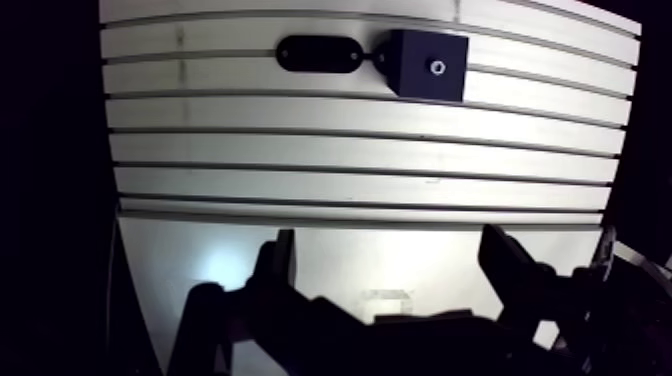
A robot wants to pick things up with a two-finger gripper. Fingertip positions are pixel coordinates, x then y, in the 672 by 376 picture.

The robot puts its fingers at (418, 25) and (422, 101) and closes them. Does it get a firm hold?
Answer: Yes

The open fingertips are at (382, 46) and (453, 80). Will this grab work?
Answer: No

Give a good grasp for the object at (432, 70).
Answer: [[415, 101], [421, 24]]

